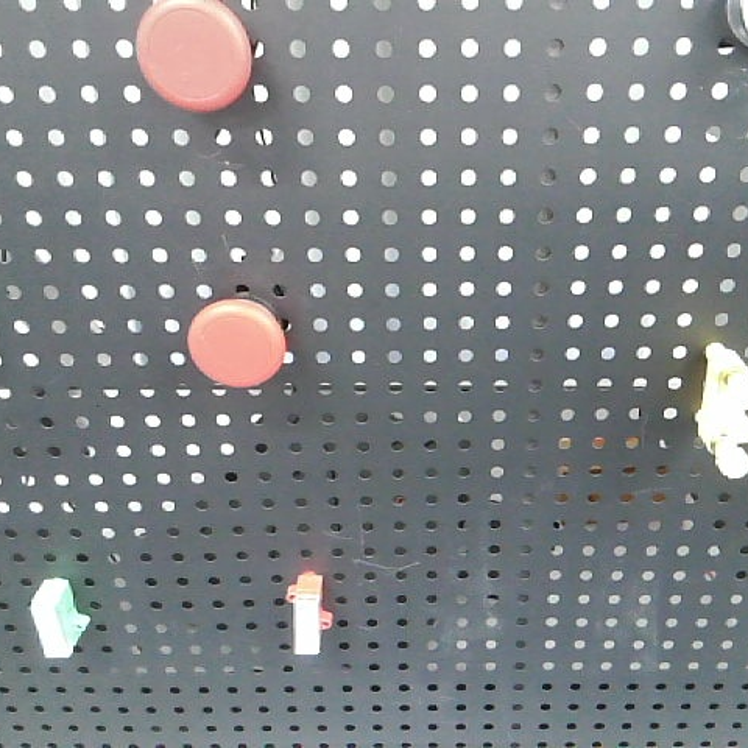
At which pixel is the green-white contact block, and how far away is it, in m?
(56, 617), 0.381 m
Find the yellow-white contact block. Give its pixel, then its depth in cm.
(731, 391), 30.9 cm
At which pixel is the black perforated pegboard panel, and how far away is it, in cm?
(317, 373), 34.2 cm
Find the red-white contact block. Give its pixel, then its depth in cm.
(310, 617), 38.3 cm
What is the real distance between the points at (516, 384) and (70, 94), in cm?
21.4
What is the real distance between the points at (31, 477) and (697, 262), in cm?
32.0
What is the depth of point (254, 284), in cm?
32.1
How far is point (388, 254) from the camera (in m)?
0.319
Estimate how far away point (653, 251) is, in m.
0.320
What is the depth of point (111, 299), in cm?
32.6
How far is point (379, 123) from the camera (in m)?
0.295
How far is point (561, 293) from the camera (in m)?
0.326
